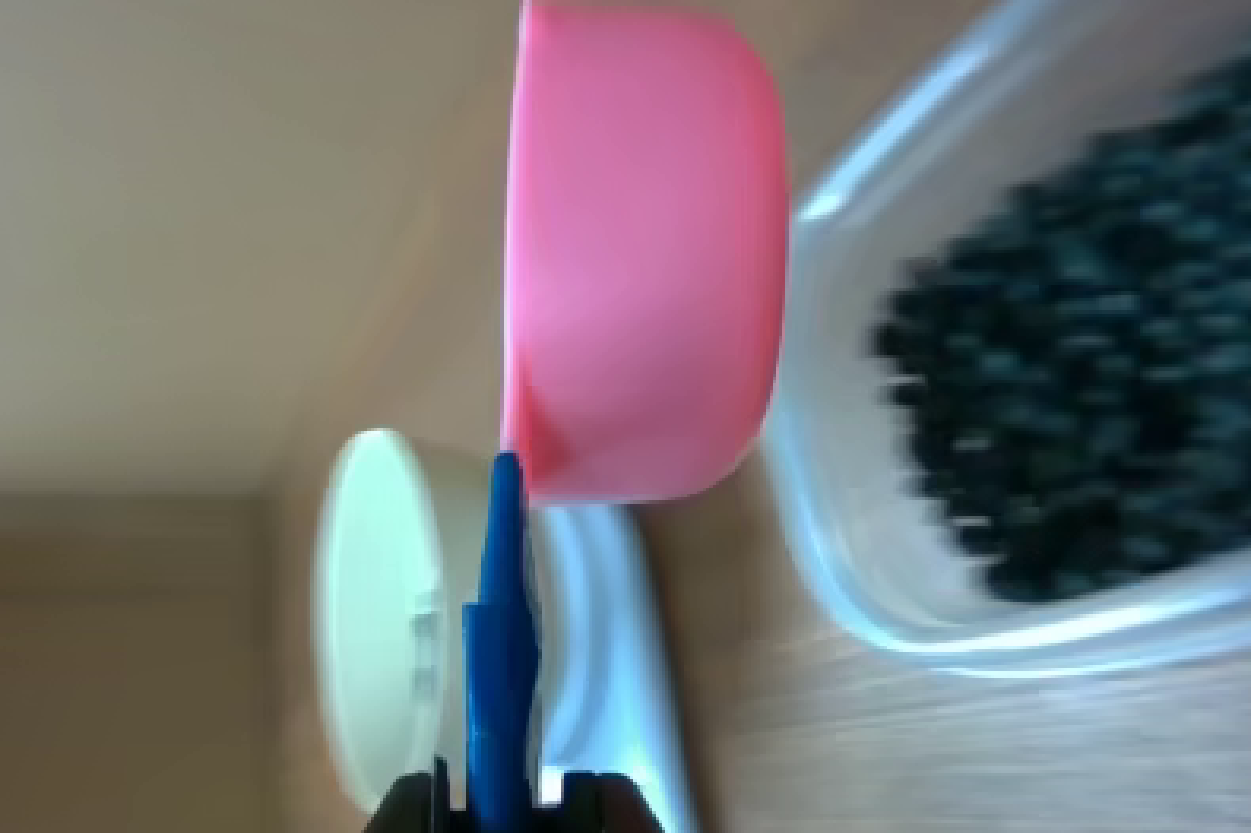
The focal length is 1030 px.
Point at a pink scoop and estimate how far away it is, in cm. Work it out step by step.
Position in the image: (647, 197)
Opposite edges: (509, 248), (784, 258)
Apparent size = sqrt((784 - 509)^2 + (258 - 248)^2) = 275 px
Physical size ≈ 3.4 cm
Distance from the camera = focal length * physical size / apparent size = 1030 * 3.4 / 275 = 12.7 cm
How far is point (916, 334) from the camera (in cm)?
24.7
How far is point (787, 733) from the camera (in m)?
0.358
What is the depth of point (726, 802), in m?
0.388
